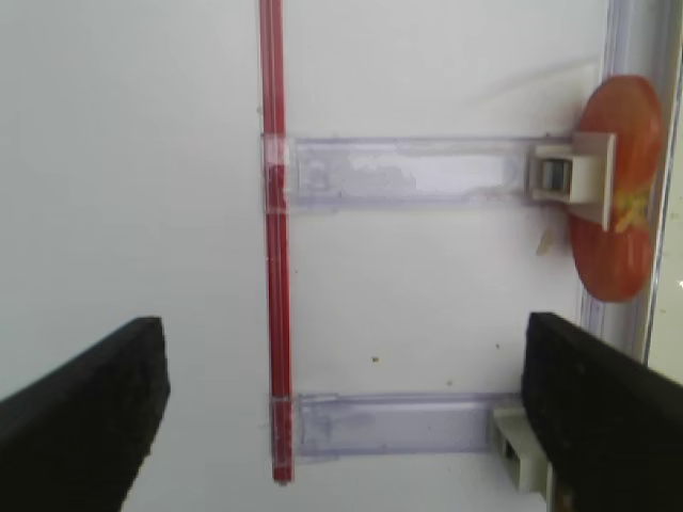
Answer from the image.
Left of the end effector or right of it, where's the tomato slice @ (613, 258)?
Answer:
Right for the tomato slice @ (613, 258).
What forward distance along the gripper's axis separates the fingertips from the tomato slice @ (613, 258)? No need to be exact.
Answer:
10 centimeters ahead.
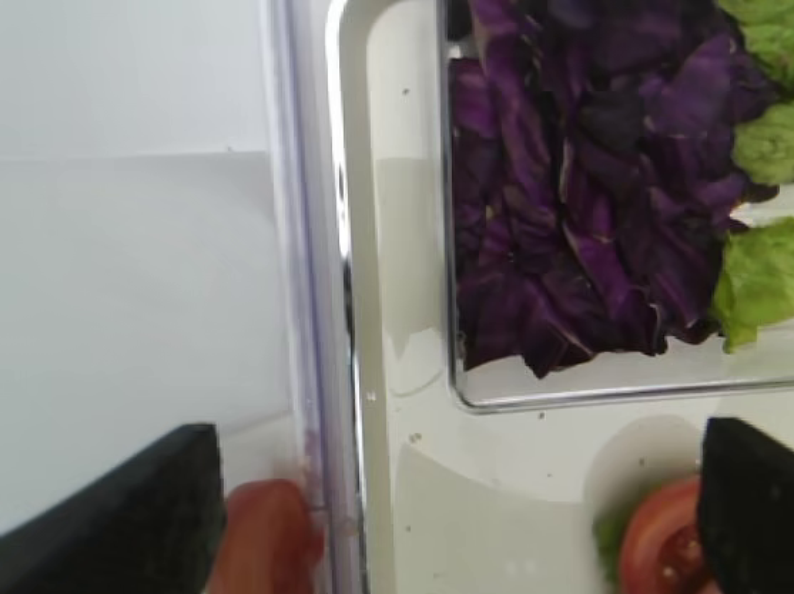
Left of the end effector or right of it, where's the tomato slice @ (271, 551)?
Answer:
Left for the tomato slice @ (271, 551).
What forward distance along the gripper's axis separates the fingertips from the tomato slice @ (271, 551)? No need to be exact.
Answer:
7 centimeters ahead.
